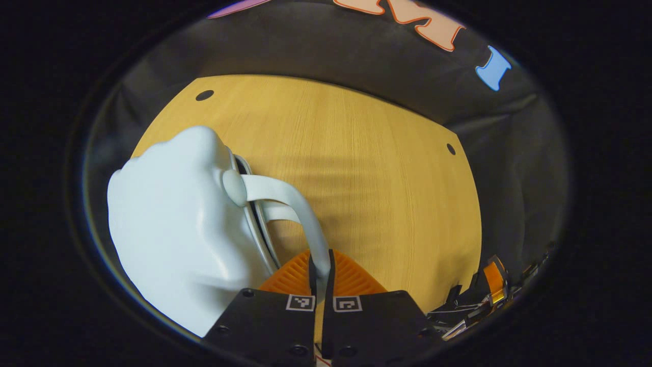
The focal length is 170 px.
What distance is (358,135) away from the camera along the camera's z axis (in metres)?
0.356

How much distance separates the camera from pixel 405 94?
40.5 cm

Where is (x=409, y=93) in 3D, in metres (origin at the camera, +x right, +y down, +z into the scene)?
(0.267, -0.342, 0.394)

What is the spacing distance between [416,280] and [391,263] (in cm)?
10.1

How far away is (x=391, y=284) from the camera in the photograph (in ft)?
0.818

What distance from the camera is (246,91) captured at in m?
0.327

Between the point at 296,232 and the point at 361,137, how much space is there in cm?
27.2

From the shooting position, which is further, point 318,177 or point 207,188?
point 318,177

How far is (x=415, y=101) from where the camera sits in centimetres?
42.6

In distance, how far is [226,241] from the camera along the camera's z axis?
0.113 m

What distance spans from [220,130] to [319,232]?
316 mm

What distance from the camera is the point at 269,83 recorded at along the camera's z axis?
1.169 feet

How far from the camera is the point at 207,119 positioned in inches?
10.71

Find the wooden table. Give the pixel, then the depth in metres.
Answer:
(367, 174), 0.323 metres

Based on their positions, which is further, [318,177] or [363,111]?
[363,111]

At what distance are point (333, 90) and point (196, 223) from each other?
1.599 feet

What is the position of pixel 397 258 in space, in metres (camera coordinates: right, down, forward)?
(0.142, 0.163, 0.274)

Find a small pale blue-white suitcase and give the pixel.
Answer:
[178, 229]

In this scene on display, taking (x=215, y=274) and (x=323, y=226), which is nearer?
(x=215, y=274)
